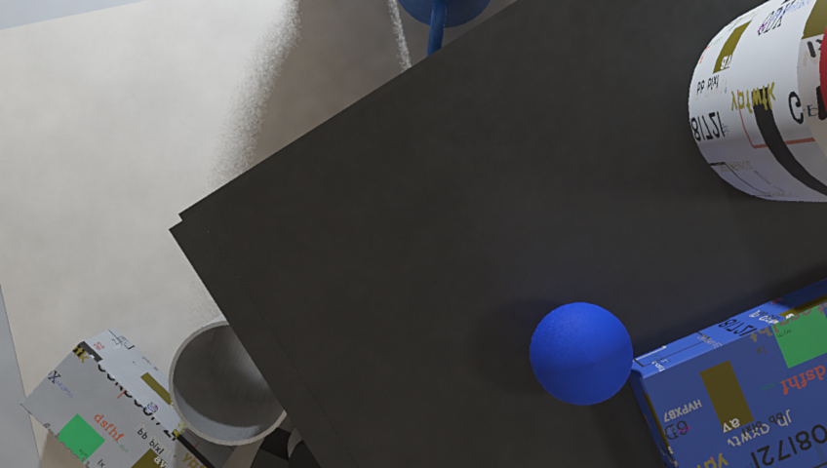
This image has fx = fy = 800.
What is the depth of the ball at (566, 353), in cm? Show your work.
Real size ≈ 4.1 cm
Opposite edges: (530, 353), (632, 353)
Apparent size = 632 - 530 = 102 px
Depth = focal length × real size / apparent size = 800 × 4.1 / 102 = 32.2 cm
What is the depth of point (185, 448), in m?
0.583
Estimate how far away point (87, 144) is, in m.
0.640
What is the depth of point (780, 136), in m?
0.271
